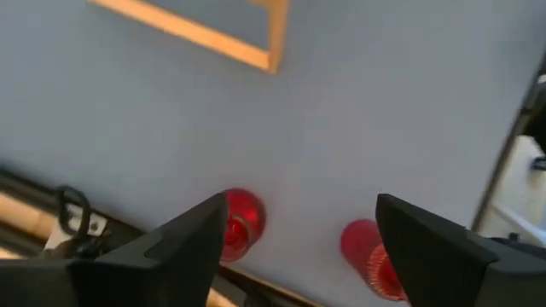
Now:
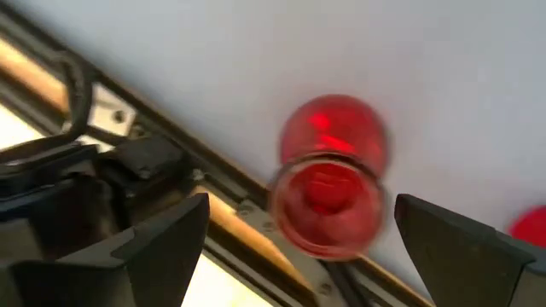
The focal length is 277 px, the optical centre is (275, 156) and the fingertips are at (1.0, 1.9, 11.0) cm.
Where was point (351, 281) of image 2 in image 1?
[269, 302]
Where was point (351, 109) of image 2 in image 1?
[245, 194]
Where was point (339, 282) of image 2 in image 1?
[257, 299]
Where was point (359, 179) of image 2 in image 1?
[245, 231]
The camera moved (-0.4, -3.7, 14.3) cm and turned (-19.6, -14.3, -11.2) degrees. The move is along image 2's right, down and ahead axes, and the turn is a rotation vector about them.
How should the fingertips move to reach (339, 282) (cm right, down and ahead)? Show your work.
Match in image 1: (257, 299)
Lens distortion: small
With the camera's turn undone = (257, 299) rotated by (19.6, 14.3, 11.2) degrees = (309, 195)
Disparity in y = 195 - 282 = -87 px
Pixels from centre = 195 - 156 = 39 px
Depth = (focal length * move down - pixels from centre * move ahead) / disparity = (277 * (-3.7) - 39 * 14.3) / (-87) = (-1024.9 - 557.7) / (-87) = -1582.6 / (-87) = 18.2 cm
Right of the camera ≈ 4.3 cm
Down from the camera ≈ 8.4 cm
From the fingertips = (right, down, depth) - fingertips = (4.3, 8.4, 18.2) - (1.0, 1.9, 11.0) = (3.3, 6.5, 7.2) cm
Would closing now pinch that exact spot? no
